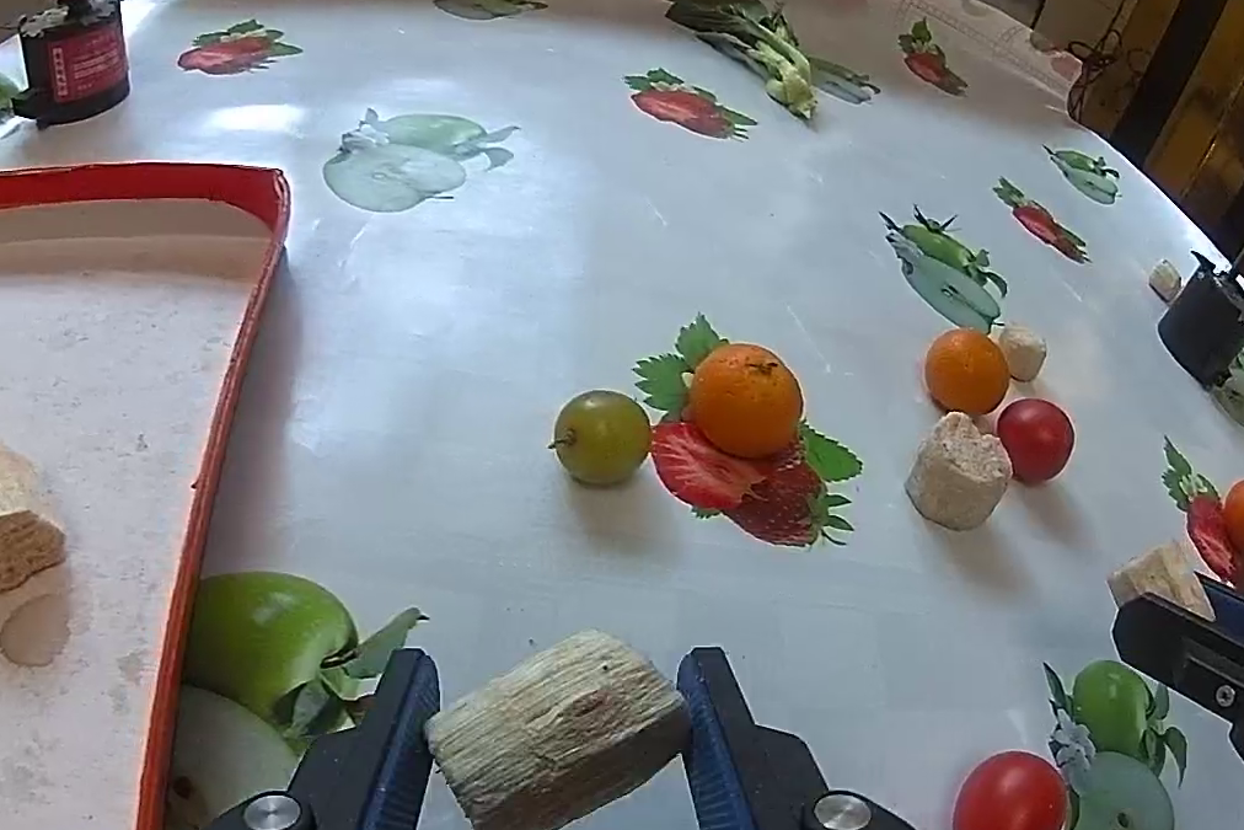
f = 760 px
- more remote of the orange and the beige chunk: the orange
- gripper opening for the orange: 0.037 metres
- the green fruit width: 0.027 metres
- Euclidean distance the beige chunk at (x=0, y=517) to the red tray at (x=122, y=410): 0.064 metres
